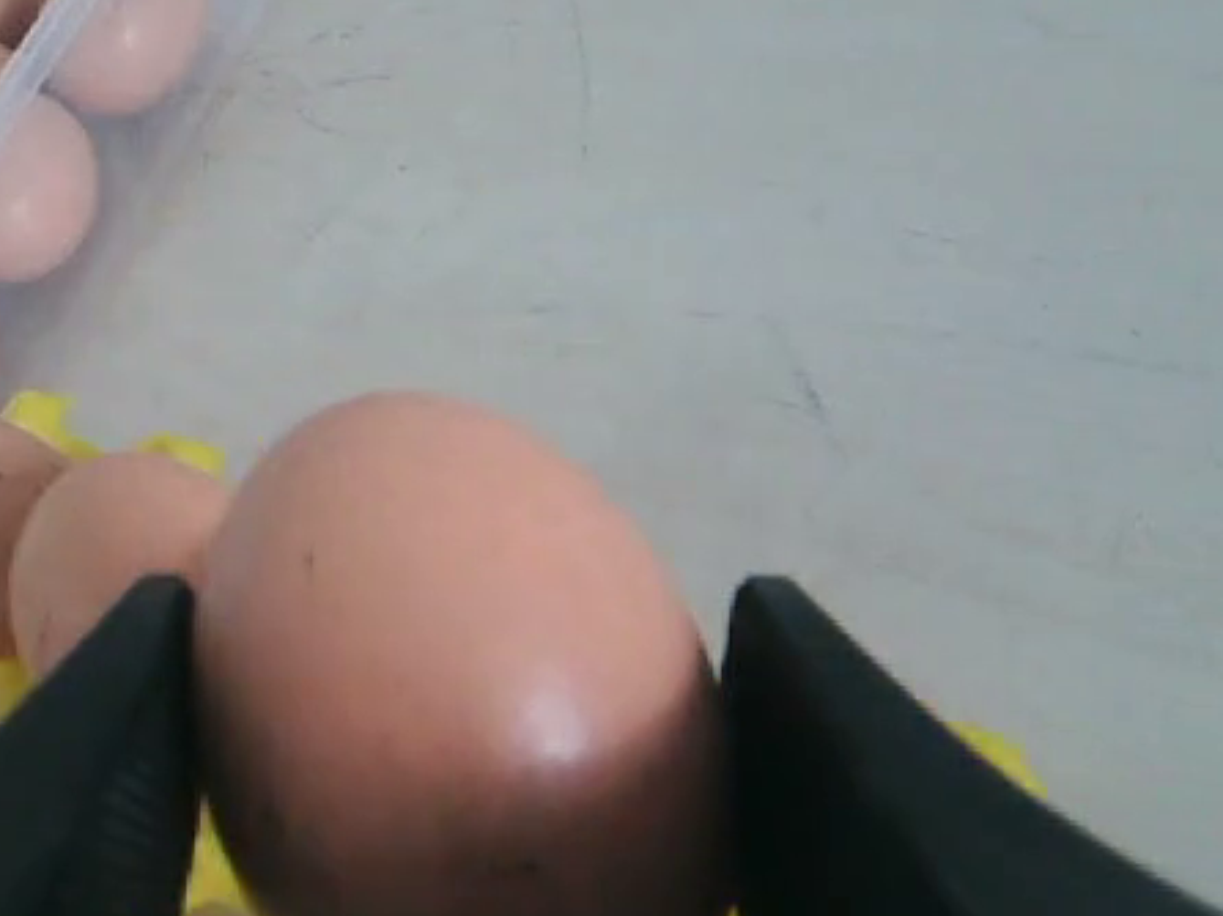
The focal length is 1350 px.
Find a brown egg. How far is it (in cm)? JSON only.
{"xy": [462, 700], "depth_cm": 9.5}
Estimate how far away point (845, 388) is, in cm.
25.1
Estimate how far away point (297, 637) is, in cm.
9.9
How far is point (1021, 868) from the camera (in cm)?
7.6
